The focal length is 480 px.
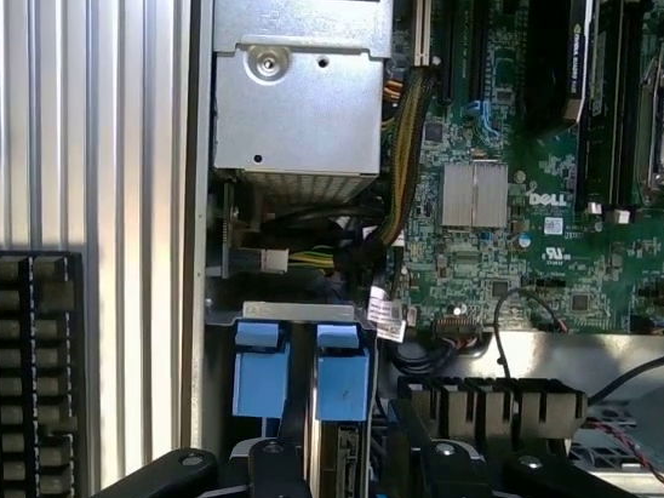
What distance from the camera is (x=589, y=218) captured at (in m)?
0.343

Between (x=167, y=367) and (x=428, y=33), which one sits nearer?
(x=428, y=33)

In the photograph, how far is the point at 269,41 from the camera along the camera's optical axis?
0.178m

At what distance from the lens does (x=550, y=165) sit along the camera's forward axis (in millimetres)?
340

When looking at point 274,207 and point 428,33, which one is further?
point 428,33

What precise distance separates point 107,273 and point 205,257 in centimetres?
20.3

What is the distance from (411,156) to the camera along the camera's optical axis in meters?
0.253

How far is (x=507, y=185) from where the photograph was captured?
327mm

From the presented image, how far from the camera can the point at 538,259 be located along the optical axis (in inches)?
13.39

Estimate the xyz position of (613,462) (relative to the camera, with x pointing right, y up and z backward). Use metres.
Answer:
(0.162, -0.123, -0.274)

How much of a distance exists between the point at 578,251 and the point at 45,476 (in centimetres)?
40.0

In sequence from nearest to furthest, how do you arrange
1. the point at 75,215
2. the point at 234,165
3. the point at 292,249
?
the point at 234,165, the point at 292,249, the point at 75,215

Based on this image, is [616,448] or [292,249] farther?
[616,448]

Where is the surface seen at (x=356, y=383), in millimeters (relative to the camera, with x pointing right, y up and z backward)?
(10, -55, -193)

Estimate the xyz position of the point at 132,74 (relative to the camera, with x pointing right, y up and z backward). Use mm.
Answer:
(-145, 127, -343)

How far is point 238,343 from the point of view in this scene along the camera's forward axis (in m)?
0.186

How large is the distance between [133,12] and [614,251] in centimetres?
38.5

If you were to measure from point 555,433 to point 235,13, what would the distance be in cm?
26.2

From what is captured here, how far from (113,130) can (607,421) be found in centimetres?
41.3

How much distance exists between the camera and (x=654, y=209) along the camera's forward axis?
0.346 m

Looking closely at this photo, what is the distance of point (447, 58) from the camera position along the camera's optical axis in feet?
1.080

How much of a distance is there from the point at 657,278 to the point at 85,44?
17.48 inches

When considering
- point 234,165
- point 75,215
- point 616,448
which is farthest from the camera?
point 75,215
